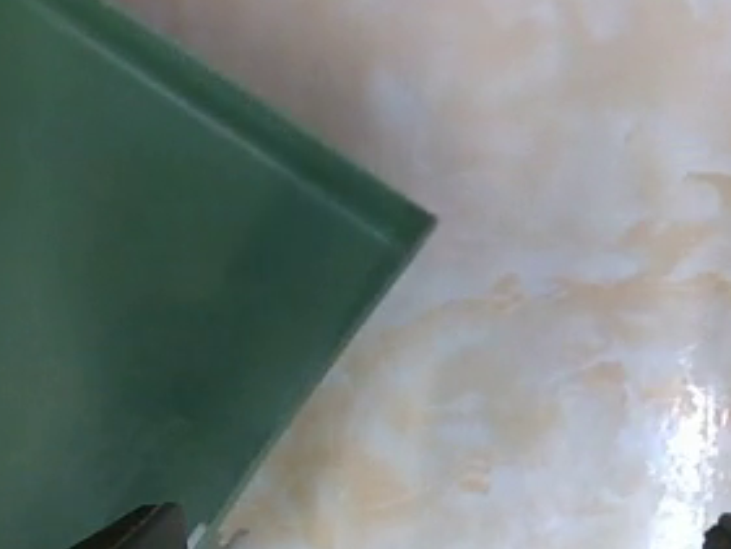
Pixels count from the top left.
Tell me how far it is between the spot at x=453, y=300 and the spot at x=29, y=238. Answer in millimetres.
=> 108 mm
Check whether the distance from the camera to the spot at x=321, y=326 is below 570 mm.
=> yes
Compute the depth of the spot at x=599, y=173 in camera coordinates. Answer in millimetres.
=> 270 mm
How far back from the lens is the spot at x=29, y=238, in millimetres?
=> 261 mm
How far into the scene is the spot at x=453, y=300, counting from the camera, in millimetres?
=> 268 mm
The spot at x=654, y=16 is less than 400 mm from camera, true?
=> yes
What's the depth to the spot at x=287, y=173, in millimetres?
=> 264 mm
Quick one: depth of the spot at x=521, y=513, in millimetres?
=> 268 mm
